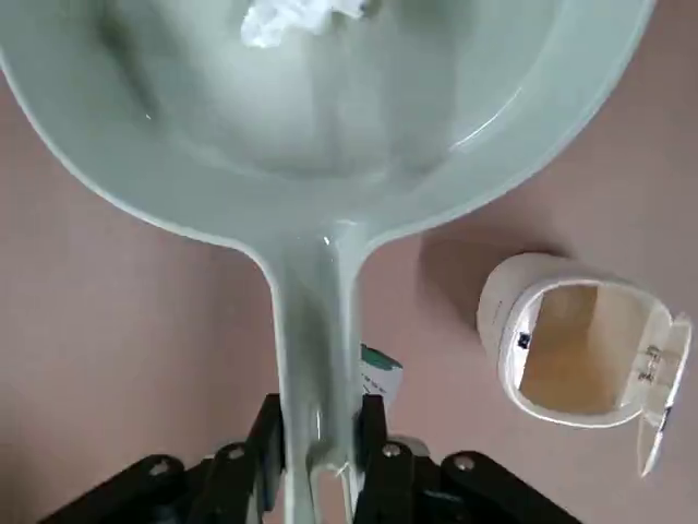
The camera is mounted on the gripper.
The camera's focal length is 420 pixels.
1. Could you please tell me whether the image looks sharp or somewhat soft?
Somewhat soft and slightly blurry.
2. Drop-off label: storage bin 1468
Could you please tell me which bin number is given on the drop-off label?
The drop-off label gives bin number 1468.
3. please estimate depth for the point at (295, 16)
Answer in m. Digits only.
0.183
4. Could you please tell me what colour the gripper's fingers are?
The gripper's fingers are black.
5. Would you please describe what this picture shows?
A black gripper holds the handle of a pale scoop-like pan with a crumpled white item in it, above a pinkish surface where a white container stands with its lid open.
